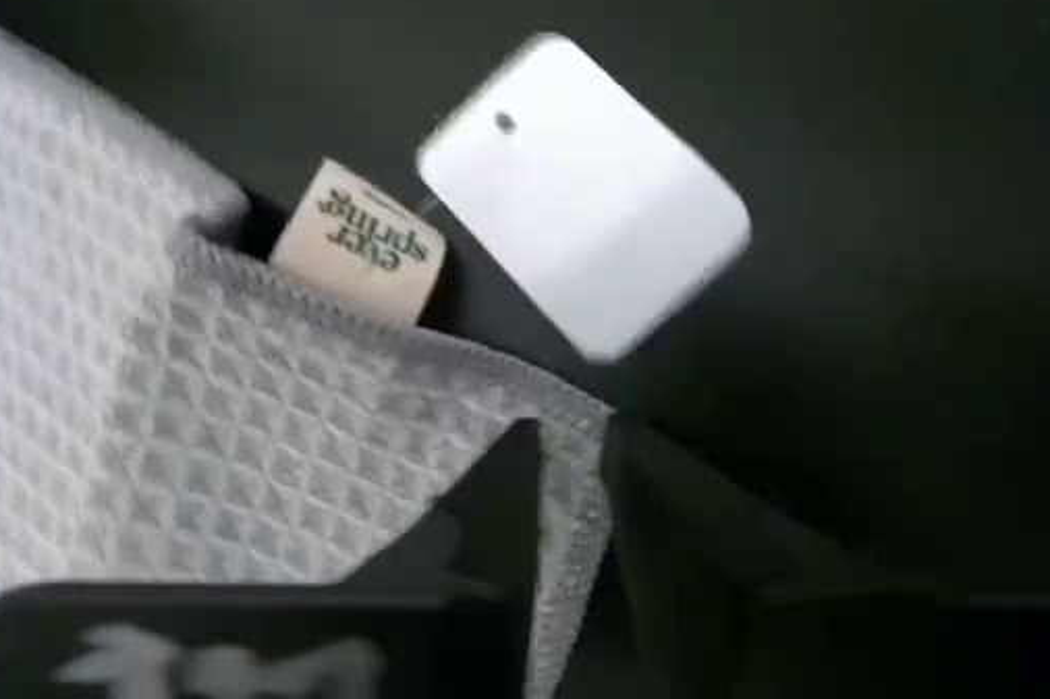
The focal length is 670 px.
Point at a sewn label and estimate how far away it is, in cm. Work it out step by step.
Pixel: (360, 241)
Edges: (296, 210), (432, 289)
Size in the image = sqrt((432 - 296)**2 + (289 - 210)**2) = 157 px
Actual size ~ 2.6 cm
Depth = focal length * actual size / size in the image = 670 * 2.6 / 157 = 11.1 cm
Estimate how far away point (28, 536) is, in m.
0.122
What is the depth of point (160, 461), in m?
0.115
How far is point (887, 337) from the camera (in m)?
0.092
